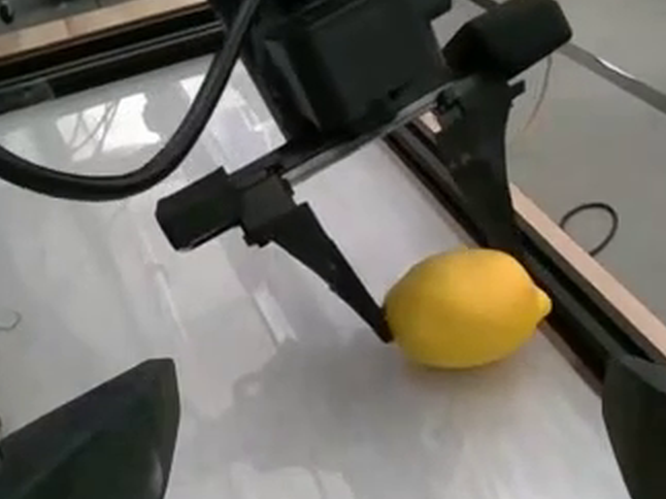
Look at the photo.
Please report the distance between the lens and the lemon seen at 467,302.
28.3 cm
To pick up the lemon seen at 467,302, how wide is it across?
6.2 cm
